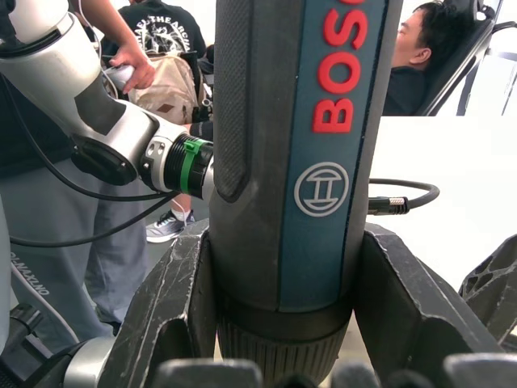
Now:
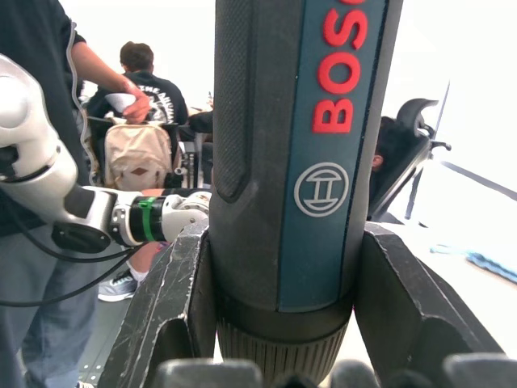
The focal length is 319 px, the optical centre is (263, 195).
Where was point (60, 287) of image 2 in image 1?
[108, 223]
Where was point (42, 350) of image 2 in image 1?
[105, 285]
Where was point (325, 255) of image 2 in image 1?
on the gripper
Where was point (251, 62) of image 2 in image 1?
on the gripper
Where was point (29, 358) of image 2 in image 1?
[94, 293]
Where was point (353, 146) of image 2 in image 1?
on the gripper
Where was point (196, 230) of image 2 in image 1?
on the gripper
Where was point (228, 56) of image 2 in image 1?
on the gripper
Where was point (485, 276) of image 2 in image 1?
out of view
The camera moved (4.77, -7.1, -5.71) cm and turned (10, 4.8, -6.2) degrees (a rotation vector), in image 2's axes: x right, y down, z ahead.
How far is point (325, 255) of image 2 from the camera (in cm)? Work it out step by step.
Same point in image 1: it moves with the camera, so can't triangulate
Depth by eye ≈ 6.8 cm
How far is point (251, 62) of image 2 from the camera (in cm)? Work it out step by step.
Same point in image 1: it moves with the camera, so can't triangulate
Depth by eye ≈ 5.7 cm
